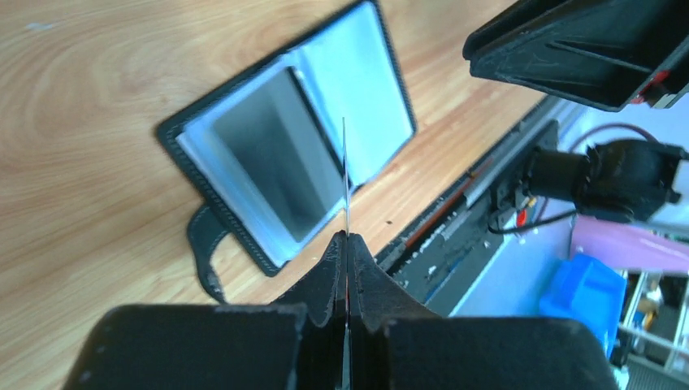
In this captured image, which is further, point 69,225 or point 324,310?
point 69,225

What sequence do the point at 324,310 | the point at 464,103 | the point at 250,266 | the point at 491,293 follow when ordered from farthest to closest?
the point at 491,293, the point at 464,103, the point at 250,266, the point at 324,310

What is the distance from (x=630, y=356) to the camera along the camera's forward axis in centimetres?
356.5

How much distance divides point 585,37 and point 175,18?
7.19 inches

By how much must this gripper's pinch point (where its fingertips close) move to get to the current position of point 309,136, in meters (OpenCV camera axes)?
(-0.022, -0.052, 0.049)

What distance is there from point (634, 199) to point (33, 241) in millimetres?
472

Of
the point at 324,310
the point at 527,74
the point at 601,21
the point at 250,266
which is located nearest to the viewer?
the point at 324,310

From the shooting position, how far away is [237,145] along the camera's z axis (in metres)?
0.17

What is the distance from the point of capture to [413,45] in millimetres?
257

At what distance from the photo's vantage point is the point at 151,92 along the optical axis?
0.481 ft

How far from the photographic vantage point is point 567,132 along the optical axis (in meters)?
0.54

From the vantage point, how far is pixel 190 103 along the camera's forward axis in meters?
0.16

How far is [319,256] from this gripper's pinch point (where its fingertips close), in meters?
0.09

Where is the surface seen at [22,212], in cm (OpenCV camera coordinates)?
(-11.9, 0.5, 12.6)

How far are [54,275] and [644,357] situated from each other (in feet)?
15.95

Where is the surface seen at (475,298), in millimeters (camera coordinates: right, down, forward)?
(159, 127, 446)

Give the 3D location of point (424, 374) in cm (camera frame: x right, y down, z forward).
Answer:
(0.6, 1.5, 3.0)

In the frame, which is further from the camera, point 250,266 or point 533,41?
point 250,266

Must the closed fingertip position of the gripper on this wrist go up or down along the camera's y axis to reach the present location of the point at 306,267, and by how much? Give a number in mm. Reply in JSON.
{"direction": "down", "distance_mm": 28}

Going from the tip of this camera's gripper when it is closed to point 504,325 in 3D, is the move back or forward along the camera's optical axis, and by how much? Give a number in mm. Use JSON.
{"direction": "back", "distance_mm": 116}

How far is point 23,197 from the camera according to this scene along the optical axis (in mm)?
125

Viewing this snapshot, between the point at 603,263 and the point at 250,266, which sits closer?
the point at 250,266

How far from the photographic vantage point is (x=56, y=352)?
5.61 inches

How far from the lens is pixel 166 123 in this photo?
15.2 cm

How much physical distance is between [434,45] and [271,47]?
0.15 m

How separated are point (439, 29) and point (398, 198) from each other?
0.450 ft

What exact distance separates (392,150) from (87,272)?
0.618ft
